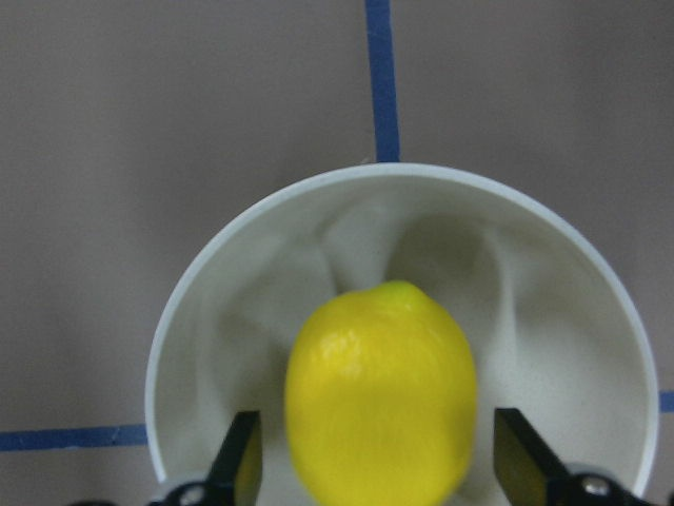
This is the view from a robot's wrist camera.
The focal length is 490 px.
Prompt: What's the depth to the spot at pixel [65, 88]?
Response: 21.1 centimetres

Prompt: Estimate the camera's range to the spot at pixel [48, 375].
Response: 22.9 centimetres

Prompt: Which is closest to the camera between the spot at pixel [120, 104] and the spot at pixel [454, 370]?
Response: The spot at pixel [454, 370]

